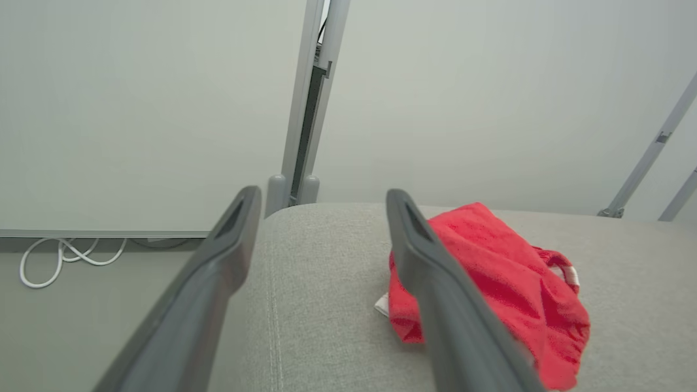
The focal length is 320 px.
**Question:** What's farther from the viewpoint: the light-grey seat at <316, 313> or the point at <52, 27>? Answer in JSON.
**Answer:** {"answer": "point at <52, 27>"}

**Question:** camera to the point at <380, 272> distance pls
Answer in centimeters. A rough figure will do. Answer in JSON.
**Answer:** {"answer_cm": 33}

**Question:** How far is the light-grey seat at <316, 313> to the point at <12, 333> (centimeters)? A rough figure will do. Answer in JSON.
**Answer:** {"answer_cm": 63}

**Question:** what is distance of the point at <629, 293> to the camera
Answer in centimeters. A rough figure will do. Answer in JSON.
**Answer:** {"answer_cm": 39}

**Question:** Which is closer to where the photo was taken from, the point at <571, 79> or the point at <129, 49>? Answer in JSON.
**Answer:** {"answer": "point at <129, 49>"}

**Question:** how far apart the point at <129, 49> and the point at <380, 272>
Answer in centimeters. A rough figure will do. Answer in JSON.
**Answer:** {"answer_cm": 55}

**Question:** If I'm looking through this camera, how far away is the point at <12, 333> (centimeters)? A rough figure will do. Answer in JSON.
**Answer:** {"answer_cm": 51}

